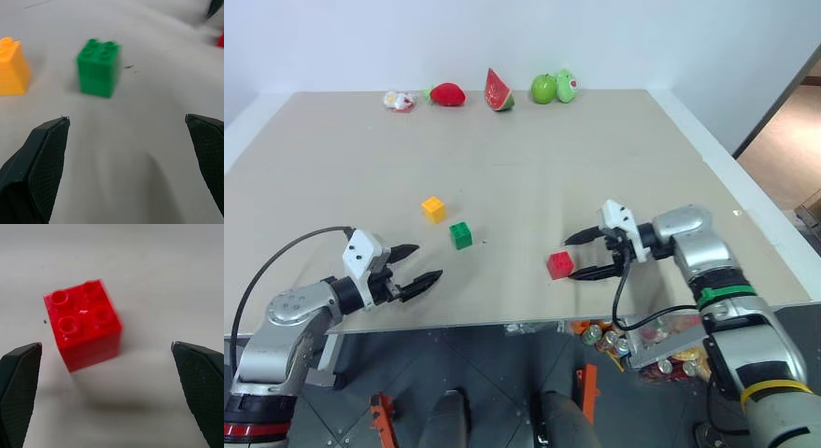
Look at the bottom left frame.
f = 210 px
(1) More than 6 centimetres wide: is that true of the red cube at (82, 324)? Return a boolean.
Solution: False
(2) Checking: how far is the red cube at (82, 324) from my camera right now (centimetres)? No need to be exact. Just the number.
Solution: 9
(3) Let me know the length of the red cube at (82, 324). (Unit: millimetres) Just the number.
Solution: 44
